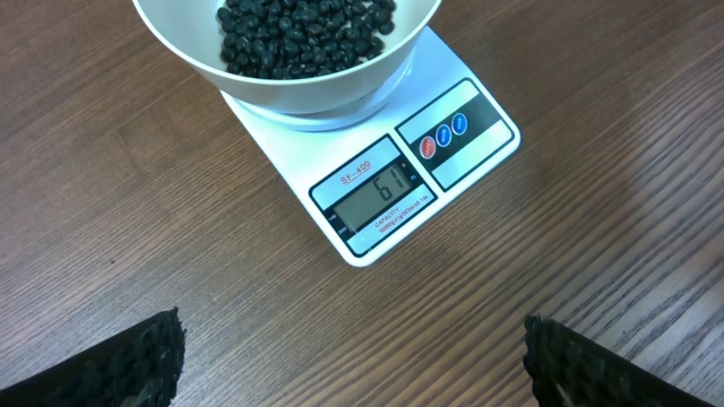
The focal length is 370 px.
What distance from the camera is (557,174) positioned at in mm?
269

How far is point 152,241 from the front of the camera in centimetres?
25.1

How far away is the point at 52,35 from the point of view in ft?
0.950

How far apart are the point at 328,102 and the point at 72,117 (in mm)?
214

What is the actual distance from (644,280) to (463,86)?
18.4cm

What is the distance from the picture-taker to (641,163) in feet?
0.893

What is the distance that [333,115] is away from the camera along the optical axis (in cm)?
23.0

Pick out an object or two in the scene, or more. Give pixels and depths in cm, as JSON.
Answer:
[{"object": "blue button", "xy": [445, 133], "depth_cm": 25.2}, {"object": "grey display", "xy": [380, 195], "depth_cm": 24.2}]

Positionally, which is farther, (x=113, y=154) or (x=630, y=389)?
(x=113, y=154)

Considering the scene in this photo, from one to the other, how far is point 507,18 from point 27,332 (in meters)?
0.416

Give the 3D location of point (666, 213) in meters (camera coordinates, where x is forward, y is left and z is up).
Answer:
(0.263, -0.220, -0.006)

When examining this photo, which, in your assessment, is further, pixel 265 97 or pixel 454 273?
pixel 454 273

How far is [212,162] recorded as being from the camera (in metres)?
0.266

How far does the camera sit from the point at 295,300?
24.3 cm

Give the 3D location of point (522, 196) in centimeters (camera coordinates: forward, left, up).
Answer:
(26.4, -11.4, 0.6)

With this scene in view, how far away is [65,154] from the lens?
10.45 inches

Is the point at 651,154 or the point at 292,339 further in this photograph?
the point at 651,154

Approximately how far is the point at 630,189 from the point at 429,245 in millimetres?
157
